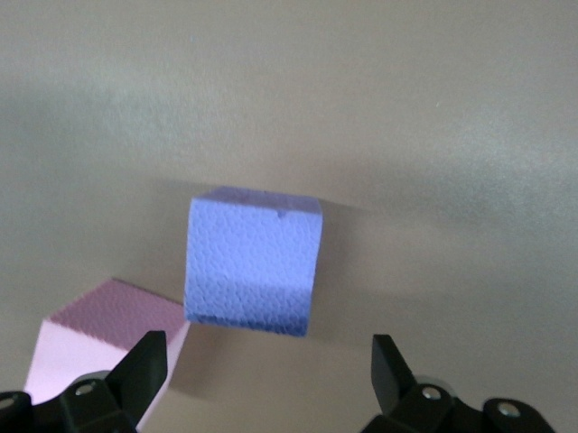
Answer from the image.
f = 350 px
Q1. In this picture, how far from the camera is point (342, 125)? Tell me briefly.
A1. Approximately 203 millimeters.

Q2. Find the distance between point (161, 55) and point (37, 59). Answer in a sentence.
A2. They're about 74 millimeters apart.

Q3. At what distance from the camera does point (237, 131) appear? Answer in a sentence.
A3. The camera is 206 millimeters from point (237, 131).

Q4. Compute the norm of the vector from point (194, 409) to point (342, 125). Answer in a sentence.
A4. It comes to 216 millimeters.

Q5. Tell me the distance from the viewpoint to point (37, 59). Answer in a sentence.
A5. Its depth is about 204 millimeters.

Q6. distance point (437, 359) and point (274, 292)
Tell me briefly.
A6. Best guess: 137 millimeters.

